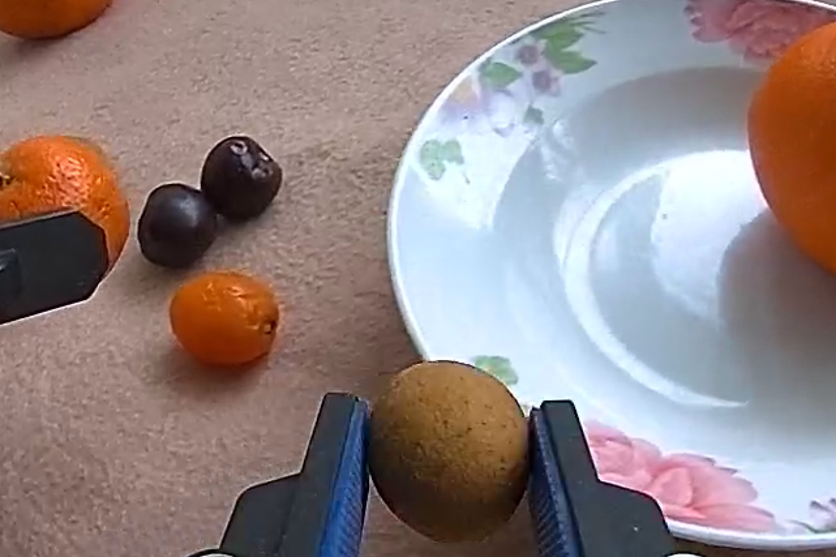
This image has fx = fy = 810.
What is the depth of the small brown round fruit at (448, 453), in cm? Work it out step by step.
True span ≈ 2.6 cm
Endpoints: (448, 361), (448, 540)
Apparent span = 540 - 361 = 179 px
Distance = focal length * true span / apparent span = 810 * 2.6 / 179 = 11.8 cm
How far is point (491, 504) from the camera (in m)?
0.11
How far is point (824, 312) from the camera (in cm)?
18.4
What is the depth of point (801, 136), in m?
0.17
